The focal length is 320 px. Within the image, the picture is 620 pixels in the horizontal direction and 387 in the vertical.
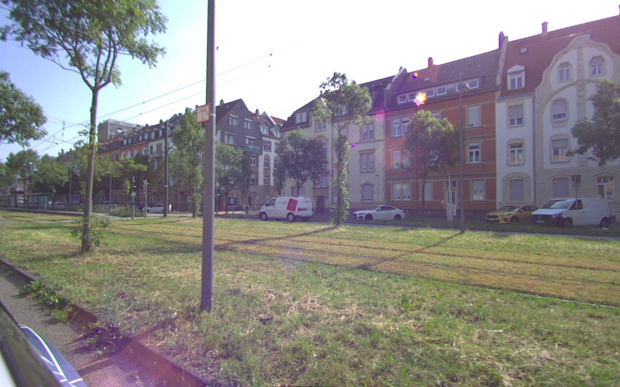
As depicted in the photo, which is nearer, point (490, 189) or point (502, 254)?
point (502, 254)

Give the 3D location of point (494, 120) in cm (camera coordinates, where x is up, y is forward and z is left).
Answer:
(657, 3015, -1771)

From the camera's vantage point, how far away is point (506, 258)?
7.87 m

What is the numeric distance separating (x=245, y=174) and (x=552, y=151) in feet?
104

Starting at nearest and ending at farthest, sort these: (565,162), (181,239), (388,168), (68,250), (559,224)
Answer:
(68,250) < (181,239) < (559,224) < (565,162) < (388,168)

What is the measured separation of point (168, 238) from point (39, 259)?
5.83m

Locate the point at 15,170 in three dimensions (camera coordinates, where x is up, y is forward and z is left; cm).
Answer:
(376, 5724, 5151)

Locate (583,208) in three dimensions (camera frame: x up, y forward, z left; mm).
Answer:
(-841, 17247, -14910)

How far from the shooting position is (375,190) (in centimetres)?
3765

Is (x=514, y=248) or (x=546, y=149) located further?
(x=546, y=149)

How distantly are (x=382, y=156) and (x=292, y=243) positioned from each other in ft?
93.4

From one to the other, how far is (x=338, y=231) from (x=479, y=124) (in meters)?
24.0

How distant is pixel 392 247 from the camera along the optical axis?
9.90 metres

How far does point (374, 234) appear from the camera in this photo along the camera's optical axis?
520 inches

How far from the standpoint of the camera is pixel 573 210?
17.5 meters

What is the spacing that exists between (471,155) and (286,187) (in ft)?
79.9

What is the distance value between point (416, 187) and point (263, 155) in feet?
125

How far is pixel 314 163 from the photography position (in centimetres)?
3237

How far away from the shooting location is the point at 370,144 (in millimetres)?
38127

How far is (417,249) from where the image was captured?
9.55 meters

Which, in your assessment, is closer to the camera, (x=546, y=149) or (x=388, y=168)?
(x=546, y=149)

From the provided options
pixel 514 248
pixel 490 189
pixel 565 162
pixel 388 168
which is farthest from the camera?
pixel 388 168

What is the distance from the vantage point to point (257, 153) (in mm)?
63246
